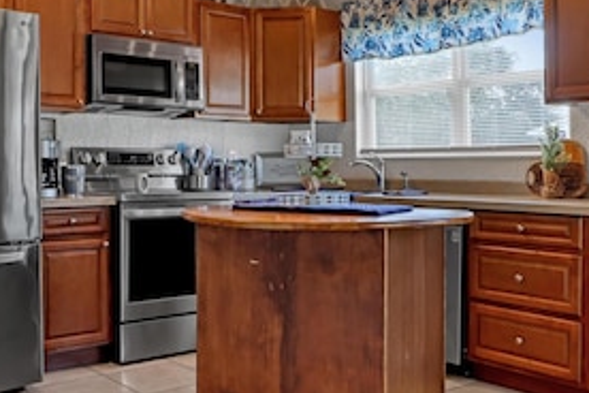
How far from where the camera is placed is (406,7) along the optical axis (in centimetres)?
468

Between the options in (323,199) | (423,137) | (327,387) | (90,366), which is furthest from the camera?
(423,137)

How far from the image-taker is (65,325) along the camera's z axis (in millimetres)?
3897

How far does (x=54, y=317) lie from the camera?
3.85m

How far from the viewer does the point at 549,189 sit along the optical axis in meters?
3.91

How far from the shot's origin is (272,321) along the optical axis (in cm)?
240

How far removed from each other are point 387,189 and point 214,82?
1358 mm

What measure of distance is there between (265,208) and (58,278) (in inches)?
68.9

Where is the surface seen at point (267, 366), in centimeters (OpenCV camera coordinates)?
(-9, 55, 241)

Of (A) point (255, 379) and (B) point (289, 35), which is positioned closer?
(A) point (255, 379)

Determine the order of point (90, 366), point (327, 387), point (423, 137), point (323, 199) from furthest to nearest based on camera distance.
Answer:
point (423, 137) > point (90, 366) > point (323, 199) > point (327, 387)

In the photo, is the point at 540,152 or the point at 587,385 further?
the point at 540,152

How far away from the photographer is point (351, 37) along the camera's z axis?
5.11 m

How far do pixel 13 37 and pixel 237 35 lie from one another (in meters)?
1.88

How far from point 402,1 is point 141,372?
2.78 meters

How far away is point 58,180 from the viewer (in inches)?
168

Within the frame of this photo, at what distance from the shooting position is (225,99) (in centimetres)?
491

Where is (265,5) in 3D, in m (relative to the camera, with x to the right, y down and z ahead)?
(-0.22, -1.40, 5.24)

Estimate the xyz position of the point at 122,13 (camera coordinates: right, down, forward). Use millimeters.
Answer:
(-1054, -1116, 4338)

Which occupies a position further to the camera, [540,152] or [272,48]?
[272,48]

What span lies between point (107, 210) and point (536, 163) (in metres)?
2.39

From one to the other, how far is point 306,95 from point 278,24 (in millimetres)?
536

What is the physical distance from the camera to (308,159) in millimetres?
5383
